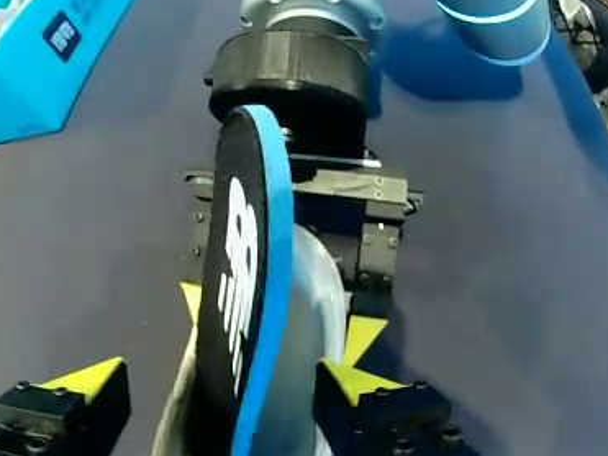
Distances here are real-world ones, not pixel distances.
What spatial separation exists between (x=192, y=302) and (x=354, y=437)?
5.25 inches

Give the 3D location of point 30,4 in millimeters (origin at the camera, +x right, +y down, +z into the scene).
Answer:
(-283, -259, 234)

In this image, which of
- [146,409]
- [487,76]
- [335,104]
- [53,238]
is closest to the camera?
[335,104]

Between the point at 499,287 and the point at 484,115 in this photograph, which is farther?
the point at 484,115

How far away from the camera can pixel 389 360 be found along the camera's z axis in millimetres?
217

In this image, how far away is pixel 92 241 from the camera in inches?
10.51

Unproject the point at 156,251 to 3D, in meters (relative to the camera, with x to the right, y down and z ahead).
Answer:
(-0.117, 0.019, 0.259)

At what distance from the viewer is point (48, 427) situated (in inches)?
2.05

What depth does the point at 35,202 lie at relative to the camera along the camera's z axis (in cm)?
29.1

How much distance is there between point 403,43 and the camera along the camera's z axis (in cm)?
32.3

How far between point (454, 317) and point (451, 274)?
1.19 inches

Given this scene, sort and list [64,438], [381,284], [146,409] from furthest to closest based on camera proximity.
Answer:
[146,409]
[381,284]
[64,438]

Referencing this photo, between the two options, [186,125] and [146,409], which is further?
[186,125]

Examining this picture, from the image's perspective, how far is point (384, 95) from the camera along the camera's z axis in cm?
29.8

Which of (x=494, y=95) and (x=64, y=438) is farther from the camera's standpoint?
(x=494, y=95)

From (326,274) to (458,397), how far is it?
0.492 ft

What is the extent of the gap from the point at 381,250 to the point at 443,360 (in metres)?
0.10

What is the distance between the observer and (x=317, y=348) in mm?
137

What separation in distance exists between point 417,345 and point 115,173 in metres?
0.30

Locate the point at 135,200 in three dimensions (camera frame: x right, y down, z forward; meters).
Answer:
(-0.147, -0.024, 0.278)

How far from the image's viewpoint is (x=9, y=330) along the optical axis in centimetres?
23.8

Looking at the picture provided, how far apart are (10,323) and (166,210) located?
0.669ft

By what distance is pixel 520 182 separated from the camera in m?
0.26
